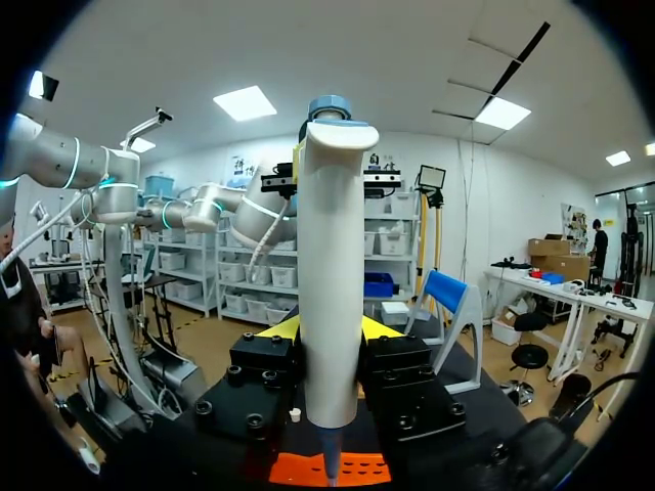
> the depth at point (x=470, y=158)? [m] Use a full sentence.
The camera sees point (x=470, y=158) at a depth of 2.51 meters.
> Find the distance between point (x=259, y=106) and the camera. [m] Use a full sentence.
In camera coordinates, point (x=259, y=106) has a depth of 2.07 meters.
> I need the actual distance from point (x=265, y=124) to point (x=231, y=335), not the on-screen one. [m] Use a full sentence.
From point (x=265, y=124) to point (x=231, y=335) it is 2.69 meters.
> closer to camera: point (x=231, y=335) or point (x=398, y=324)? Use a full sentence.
Of the two, point (x=231, y=335) and point (x=398, y=324), the one nearest the camera is point (x=398, y=324).
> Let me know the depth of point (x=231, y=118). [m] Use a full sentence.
The z-distance from the camera to point (x=231, y=118) is 2.31 meters.
